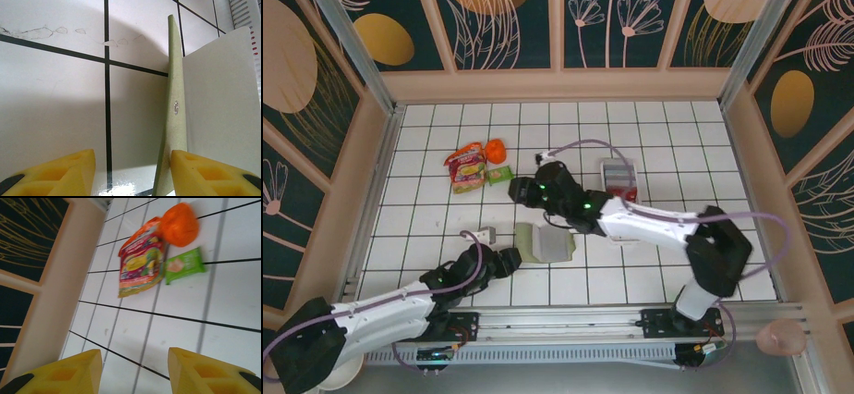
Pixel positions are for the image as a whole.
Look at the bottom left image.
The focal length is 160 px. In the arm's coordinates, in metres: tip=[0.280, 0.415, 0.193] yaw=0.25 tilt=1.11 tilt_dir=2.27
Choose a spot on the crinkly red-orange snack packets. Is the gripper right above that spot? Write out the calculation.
Crinkly red-orange snack packets: pixel (141, 263)
Spot straight below the gripper: (223, 369)
Error right in the image ~ -0.087 m
Error up in the image ~ 0.193 m
Image right, in the arm's axes = (cos(yaw), sin(yaw)) = (cos(0.25), sin(0.25)) = (0.969, 0.247)
Image up, in the arm's axes = (-sin(yaw), cos(yaw)) = (-0.247, 0.969)
Move = error right * image right + error up * image up = -0.087 * (0.969, 0.247) + 0.193 * (-0.247, 0.969) = (-0.132, 0.166) m
New position = tip + move = (0.280, 0.415) + (-0.132, 0.166) = (0.148, 0.581) m
Length of the move = sqrt((-0.132)**2 + 0.166**2) = 0.212 m
Lined up (within 0.02 m)? 0.212 >= 0.02, so no
